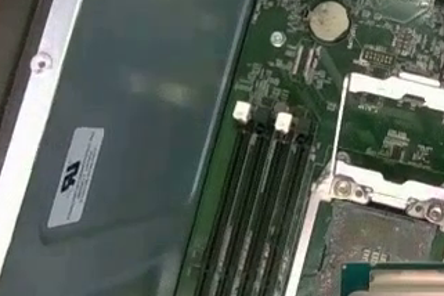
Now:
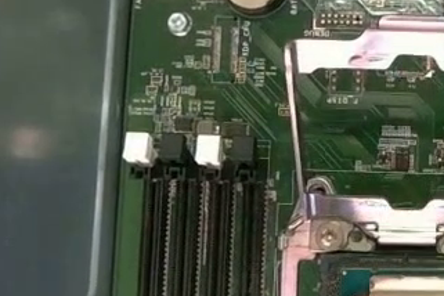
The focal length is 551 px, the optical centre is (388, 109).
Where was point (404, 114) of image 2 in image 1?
[404, 125]
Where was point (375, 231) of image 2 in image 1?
[370, 192]
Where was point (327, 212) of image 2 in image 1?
[343, 174]
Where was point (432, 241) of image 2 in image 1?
[403, 206]
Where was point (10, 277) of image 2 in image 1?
[168, 168]
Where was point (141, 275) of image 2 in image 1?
[223, 188]
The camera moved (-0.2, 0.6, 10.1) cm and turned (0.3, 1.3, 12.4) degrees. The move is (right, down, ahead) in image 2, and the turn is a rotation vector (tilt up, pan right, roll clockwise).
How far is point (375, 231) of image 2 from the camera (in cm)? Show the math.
In image 1: (370, 192)
Lens distortion: small
Corrected for the turn = (370, 192) rotated by (-0.3, -1.3, -12.4) degrees = (376, 198)
Shift in y = 198 - 231 = -33 px
Pixels from centre = 198 - 109 = 89 px
Depth = (focal length * move down - pixels from centre * move ahead) / shift = (551 * 0.6 - 89 * 10.1) / (-33) = (330.6 - 898.9) / (-33) = -568.3 / (-33) = 17.2 cm
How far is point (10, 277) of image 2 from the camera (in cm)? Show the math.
In image 1: (168, 168)
Lens distortion: too large to triangulate
Depth by eye ~ 12.7 cm
